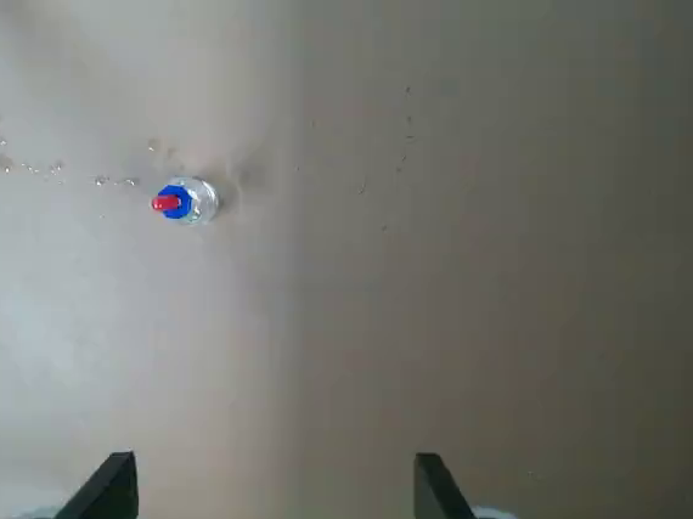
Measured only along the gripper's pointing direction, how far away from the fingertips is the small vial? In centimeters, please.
36

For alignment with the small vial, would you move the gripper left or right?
left

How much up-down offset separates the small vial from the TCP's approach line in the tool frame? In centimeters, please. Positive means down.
-11

